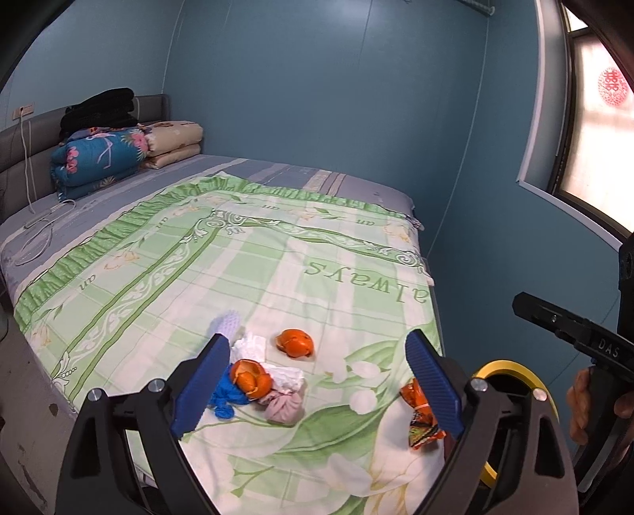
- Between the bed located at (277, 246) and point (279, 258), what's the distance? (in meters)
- 0.055 meters
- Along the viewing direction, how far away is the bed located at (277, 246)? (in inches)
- 27.0 inches, roughly.
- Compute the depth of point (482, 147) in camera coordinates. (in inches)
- The depth is 41.6 inches.
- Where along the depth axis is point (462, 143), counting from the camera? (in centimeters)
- It's 130.8 centimeters away.
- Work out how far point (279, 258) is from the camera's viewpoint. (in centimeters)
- Around 64.6 centimeters.
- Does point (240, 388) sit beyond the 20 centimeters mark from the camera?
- Yes
